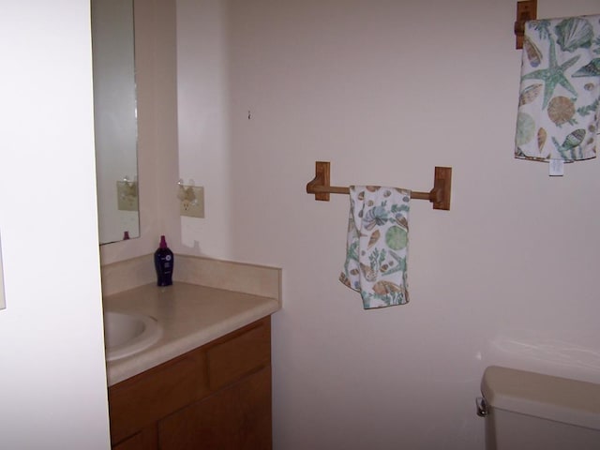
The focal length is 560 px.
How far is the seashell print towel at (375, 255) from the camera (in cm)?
172.5
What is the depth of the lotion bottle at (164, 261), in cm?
218.4
